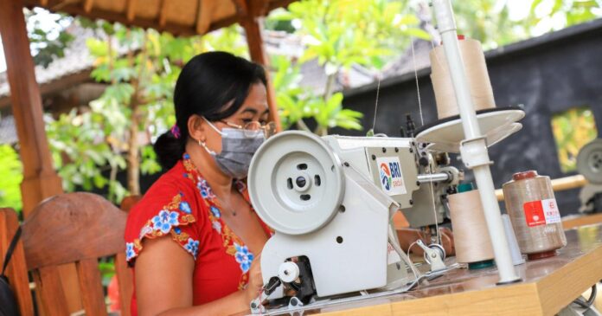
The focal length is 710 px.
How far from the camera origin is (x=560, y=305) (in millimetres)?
1176

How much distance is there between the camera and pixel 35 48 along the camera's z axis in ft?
16.2

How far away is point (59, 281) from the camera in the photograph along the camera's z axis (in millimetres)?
2062

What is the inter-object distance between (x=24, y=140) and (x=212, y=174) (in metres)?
1.49

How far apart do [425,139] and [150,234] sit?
82cm

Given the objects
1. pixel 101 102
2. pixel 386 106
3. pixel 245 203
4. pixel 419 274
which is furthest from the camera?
pixel 386 106

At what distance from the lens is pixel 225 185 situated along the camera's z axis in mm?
2371

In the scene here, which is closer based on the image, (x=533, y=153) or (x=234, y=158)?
(x=234, y=158)

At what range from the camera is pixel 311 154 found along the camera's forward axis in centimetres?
145

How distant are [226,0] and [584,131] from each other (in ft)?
15.7

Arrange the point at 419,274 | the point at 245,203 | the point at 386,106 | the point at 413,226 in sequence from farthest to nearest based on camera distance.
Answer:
the point at 386,106 → the point at 245,203 → the point at 413,226 → the point at 419,274

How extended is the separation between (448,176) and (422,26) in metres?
13.5

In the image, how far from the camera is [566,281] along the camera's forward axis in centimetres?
127

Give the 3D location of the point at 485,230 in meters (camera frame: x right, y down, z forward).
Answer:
(0.37, 0.15, 1.44)

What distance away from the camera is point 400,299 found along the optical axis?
4.01 feet

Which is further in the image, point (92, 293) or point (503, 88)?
point (503, 88)

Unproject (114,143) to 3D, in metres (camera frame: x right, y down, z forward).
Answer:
(-1.98, -0.16, 7.57)

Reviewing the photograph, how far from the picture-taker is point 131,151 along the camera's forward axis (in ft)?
22.5

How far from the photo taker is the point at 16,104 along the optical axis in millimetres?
3434

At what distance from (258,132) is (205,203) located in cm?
28

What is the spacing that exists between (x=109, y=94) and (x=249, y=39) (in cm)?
273

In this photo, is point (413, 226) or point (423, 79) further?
point (423, 79)

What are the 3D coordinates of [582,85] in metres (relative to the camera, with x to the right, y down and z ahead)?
(2.92, -0.75, 7.38)
